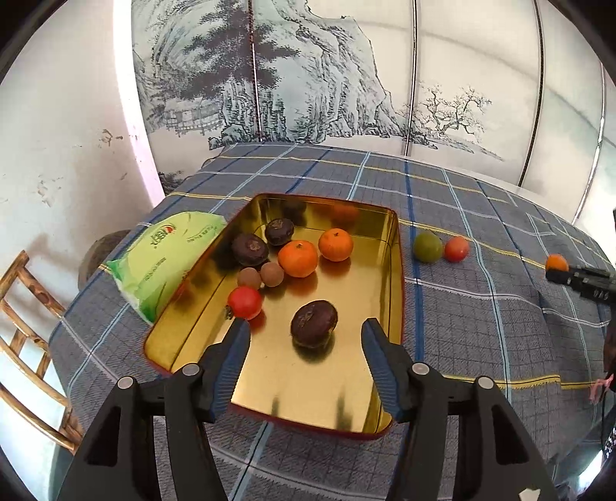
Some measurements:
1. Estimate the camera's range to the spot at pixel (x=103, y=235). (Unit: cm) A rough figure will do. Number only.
67
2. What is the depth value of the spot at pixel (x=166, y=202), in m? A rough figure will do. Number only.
0.40
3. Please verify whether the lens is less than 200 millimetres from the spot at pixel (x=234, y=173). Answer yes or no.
No
